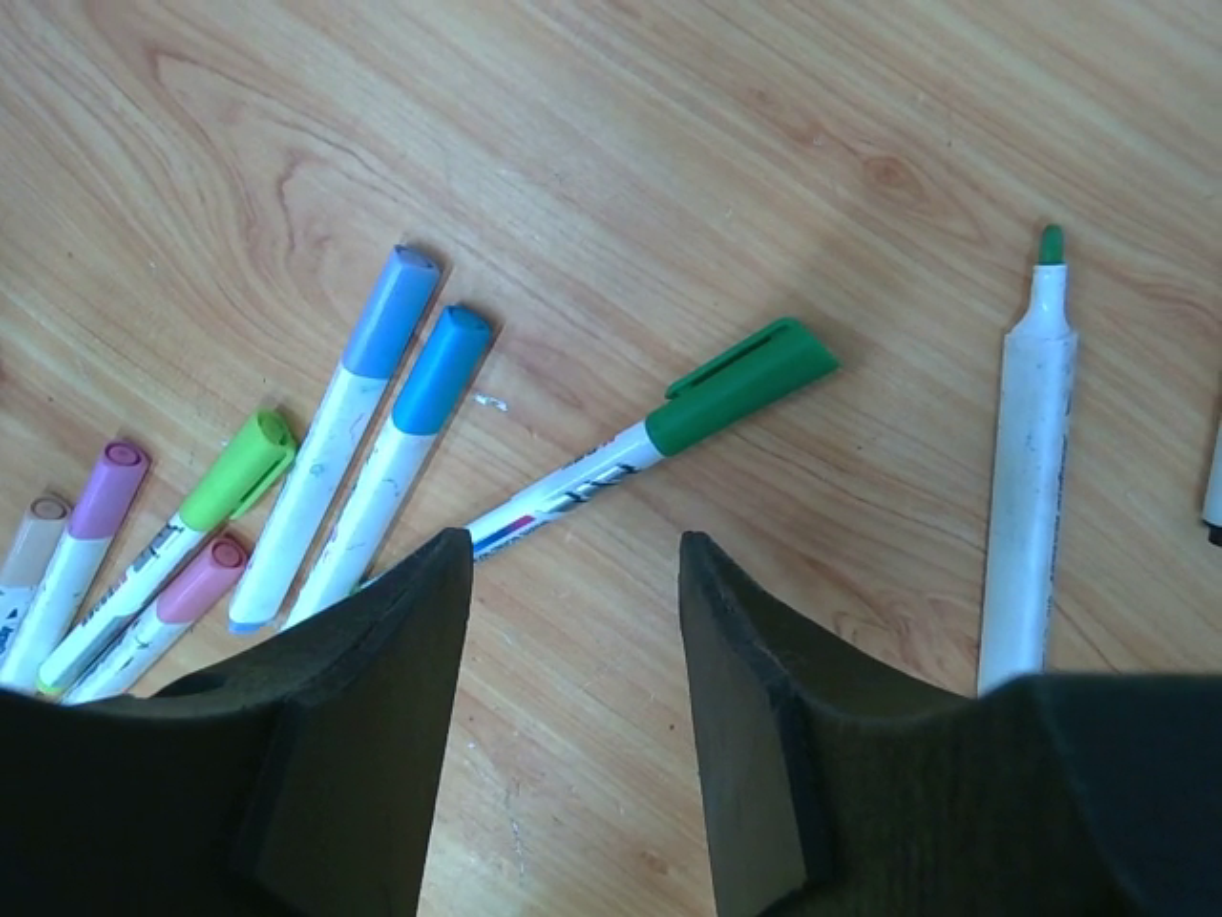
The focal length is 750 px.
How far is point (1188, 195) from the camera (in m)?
0.14
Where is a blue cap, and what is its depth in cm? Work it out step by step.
Location: (461, 339)
Edge pixels: (410, 433), (473, 312)
Span in pixels = √((473 - 410)² + (433 - 312)²) = 136 px
Actual span ≈ 3.2 cm
Depth = focal length · actual span / span in pixels = 750 · 3.2 / 136 = 17.6 cm
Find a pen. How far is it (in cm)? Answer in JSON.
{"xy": [409, 277], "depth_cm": 16.5}
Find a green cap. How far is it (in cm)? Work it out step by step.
Location: (783, 358)
Edge pixels: (647, 429), (816, 340)
Span in pixels = √((816 - 647)² + (429 - 340)²) = 191 px
Actual span ≈ 4.0 cm
Depth = focal length · actual span / span in pixels = 750 · 4.0 / 191 = 15.7 cm
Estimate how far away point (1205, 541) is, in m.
0.15
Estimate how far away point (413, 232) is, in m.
0.17
